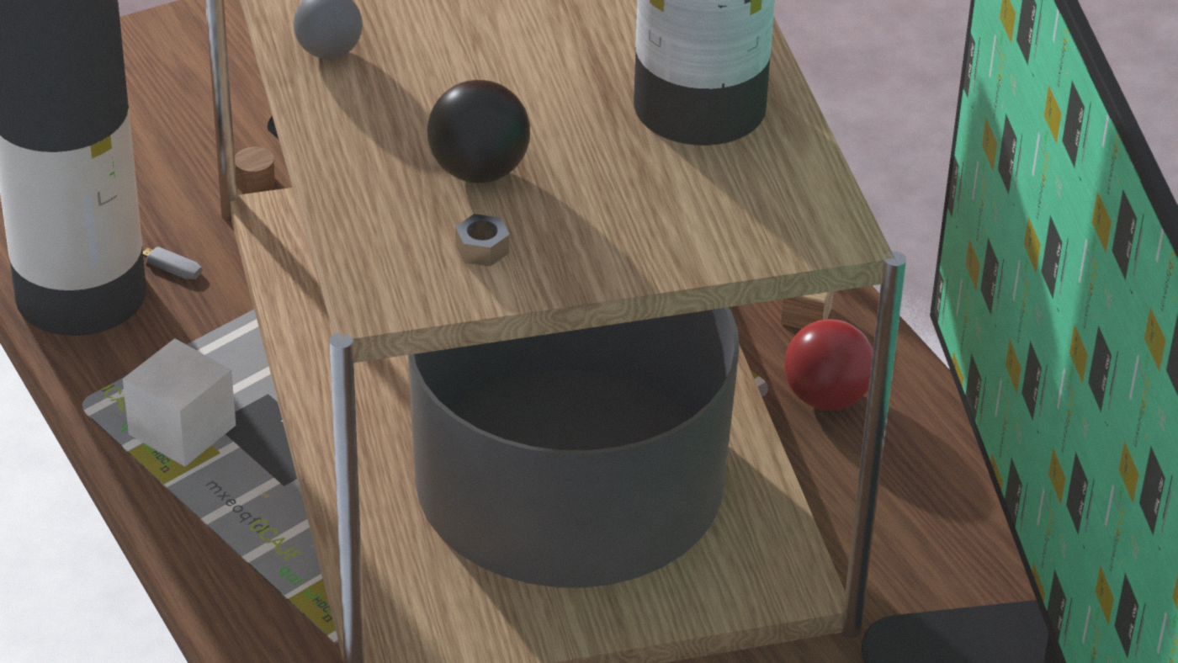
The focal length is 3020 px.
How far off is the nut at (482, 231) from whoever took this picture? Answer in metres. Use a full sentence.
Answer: From the lens, the nut at (482, 231) is about 1.63 m away.
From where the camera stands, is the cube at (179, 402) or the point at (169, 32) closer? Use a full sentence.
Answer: Of the cube at (179, 402) and the point at (169, 32), the lower depth value goes to the cube at (179, 402).
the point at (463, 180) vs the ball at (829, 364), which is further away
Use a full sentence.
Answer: Of the point at (463, 180) and the ball at (829, 364), the more remote from the camera is the ball at (829, 364).
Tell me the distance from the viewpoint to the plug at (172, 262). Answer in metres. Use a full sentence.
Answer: From the viewpoint of this photo, the plug at (172, 262) is 2.05 m away.
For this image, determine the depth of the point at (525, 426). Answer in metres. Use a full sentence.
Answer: In this image, the depth of the point at (525, 426) is roughly 1.92 m.
